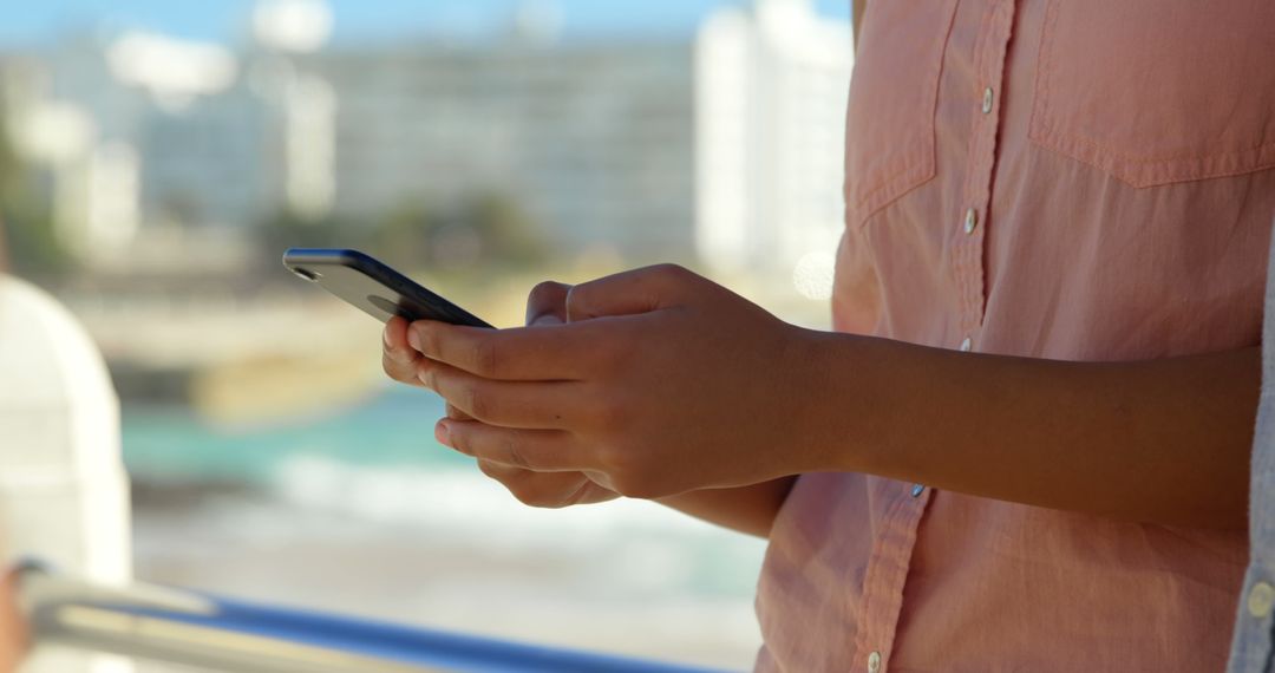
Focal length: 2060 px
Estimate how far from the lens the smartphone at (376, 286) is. From the lens, the smartphone at (376, 286) is about 799mm away.
